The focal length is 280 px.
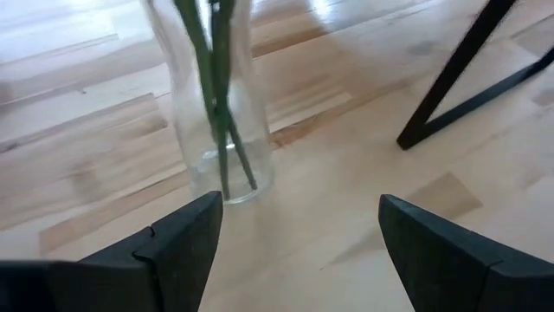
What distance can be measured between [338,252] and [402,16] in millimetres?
279

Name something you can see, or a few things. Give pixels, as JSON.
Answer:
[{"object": "clear glass vase", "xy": [215, 122]}]

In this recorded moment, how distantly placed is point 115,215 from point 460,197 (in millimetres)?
234

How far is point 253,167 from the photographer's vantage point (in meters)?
0.203

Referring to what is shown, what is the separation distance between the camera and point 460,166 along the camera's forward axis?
0.686 ft

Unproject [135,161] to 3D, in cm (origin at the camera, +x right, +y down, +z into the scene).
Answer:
(-10.4, 0.2, 20.2)

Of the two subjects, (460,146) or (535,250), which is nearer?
(535,250)

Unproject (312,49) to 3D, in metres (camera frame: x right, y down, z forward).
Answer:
(0.033, -0.108, 0.277)

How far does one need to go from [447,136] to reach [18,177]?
319mm

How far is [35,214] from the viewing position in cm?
17.7

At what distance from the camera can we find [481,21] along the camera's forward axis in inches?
5.23

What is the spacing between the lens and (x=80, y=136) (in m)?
0.212

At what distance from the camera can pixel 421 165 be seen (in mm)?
209

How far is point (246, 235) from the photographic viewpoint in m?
0.176

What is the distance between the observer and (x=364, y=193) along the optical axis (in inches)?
7.67

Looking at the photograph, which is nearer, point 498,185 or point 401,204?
point 401,204

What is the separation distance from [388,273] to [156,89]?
226mm

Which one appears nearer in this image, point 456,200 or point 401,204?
point 401,204
